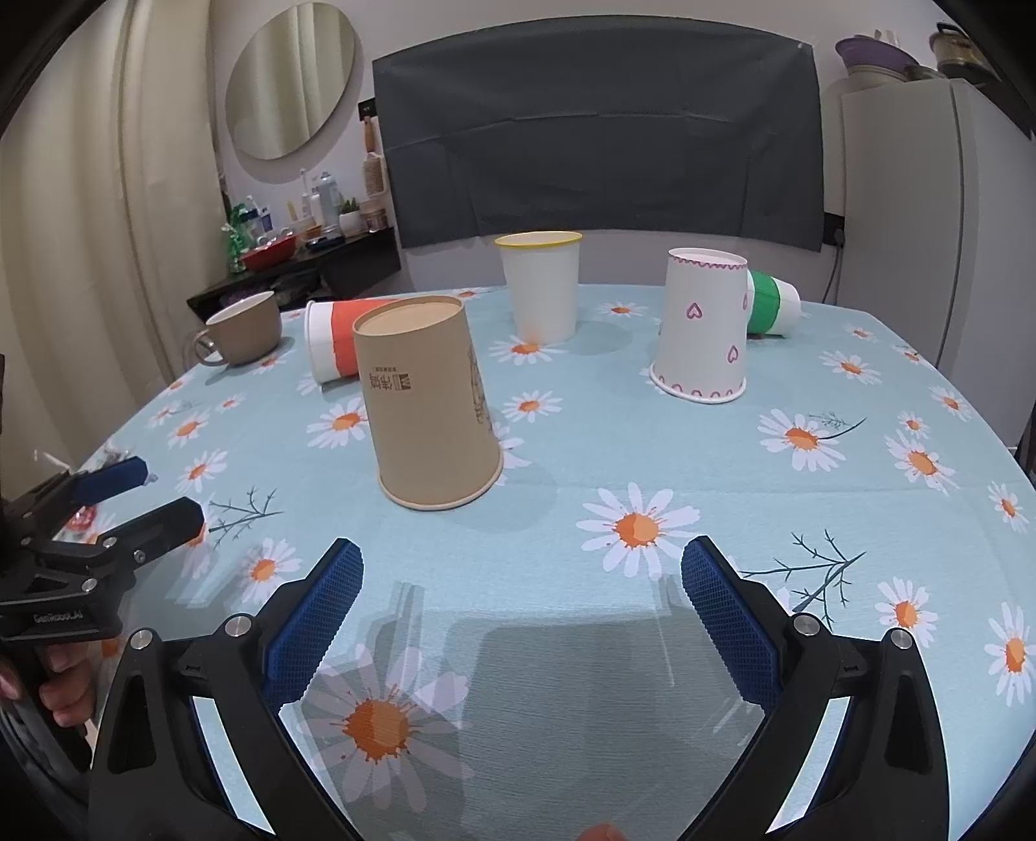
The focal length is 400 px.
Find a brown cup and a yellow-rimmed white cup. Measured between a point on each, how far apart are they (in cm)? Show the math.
Brown cup: at (437, 451), depth ≈ 17.6 cm
Yellow-rimmed white cup: at (541, 261), depth ≈ 28.5 cm
Difference across the image ≈ 15.0 cm
Depth difference = 28.5 − 17.6 = 10.9 cm
Total distance = √(difference across the image² + depth difference²) = √(15.0² + 10.9²) = 18.5 cm
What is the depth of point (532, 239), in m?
0.331
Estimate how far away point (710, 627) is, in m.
0.086
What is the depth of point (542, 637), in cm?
13.1
